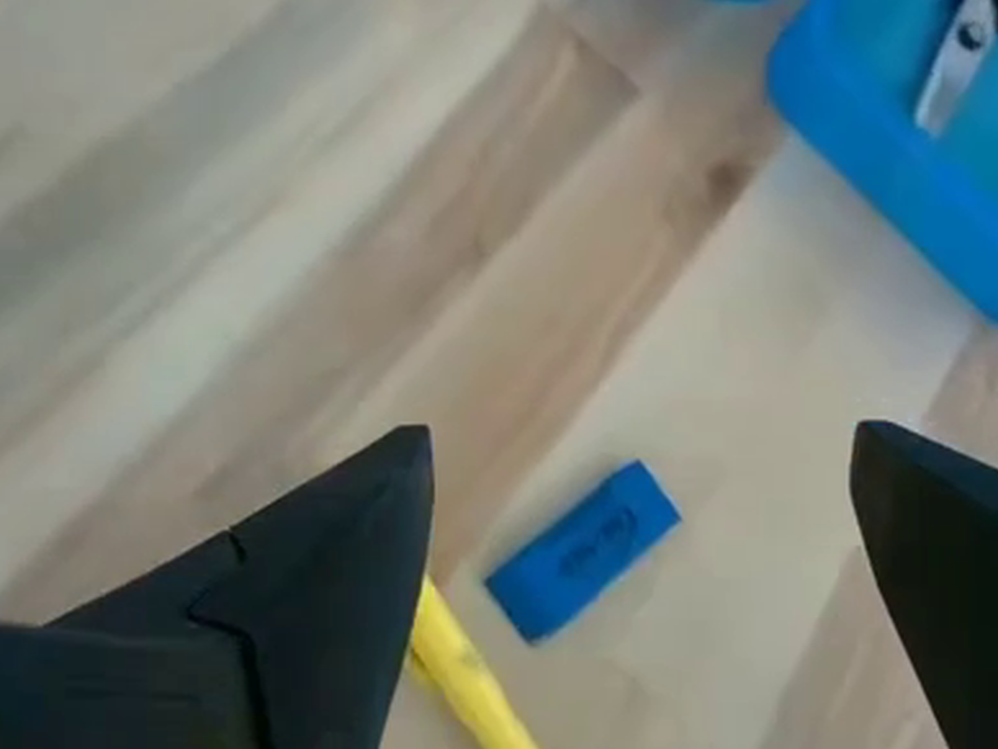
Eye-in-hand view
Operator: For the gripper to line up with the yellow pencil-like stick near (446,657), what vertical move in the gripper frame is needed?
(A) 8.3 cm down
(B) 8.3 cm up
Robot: (A)
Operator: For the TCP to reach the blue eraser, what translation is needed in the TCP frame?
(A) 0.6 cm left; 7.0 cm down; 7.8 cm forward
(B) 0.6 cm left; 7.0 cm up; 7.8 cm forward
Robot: (A)
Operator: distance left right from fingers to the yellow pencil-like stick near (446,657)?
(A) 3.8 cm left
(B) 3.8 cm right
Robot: (A)
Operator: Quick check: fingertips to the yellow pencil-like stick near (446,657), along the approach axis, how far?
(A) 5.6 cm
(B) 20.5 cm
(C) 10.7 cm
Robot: (A)
